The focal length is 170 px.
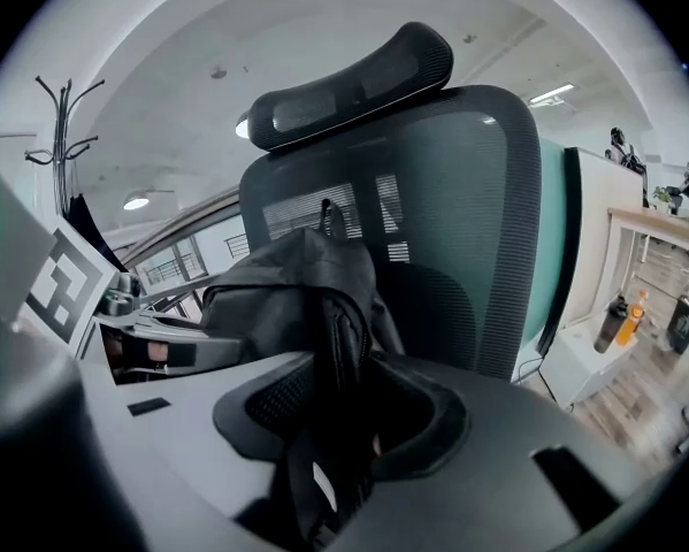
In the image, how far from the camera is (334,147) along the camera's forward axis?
244 mm

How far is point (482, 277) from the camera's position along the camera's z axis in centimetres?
19.3

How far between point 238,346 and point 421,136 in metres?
0.33

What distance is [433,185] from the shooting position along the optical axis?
202mm

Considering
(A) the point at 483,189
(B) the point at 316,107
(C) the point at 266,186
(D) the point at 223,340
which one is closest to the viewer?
(D) the point at 223,340

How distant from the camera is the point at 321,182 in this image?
26.5cm

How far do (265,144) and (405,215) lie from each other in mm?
294

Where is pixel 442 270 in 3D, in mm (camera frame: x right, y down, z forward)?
(134, -6, 222)

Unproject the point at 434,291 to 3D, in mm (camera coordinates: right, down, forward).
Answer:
(127, 23, 231)

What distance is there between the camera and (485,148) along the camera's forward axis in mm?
152

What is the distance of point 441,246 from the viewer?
0.712ft

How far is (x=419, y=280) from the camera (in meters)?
0.24

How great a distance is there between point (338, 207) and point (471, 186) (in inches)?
7.55

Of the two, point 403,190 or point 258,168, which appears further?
point 258,168

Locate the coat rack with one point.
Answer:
(58,148)

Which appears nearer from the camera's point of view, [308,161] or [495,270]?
[495,270]

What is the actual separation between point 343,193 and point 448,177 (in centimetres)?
15.4

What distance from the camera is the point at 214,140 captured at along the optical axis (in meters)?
2.51

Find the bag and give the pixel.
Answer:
[297, 280]
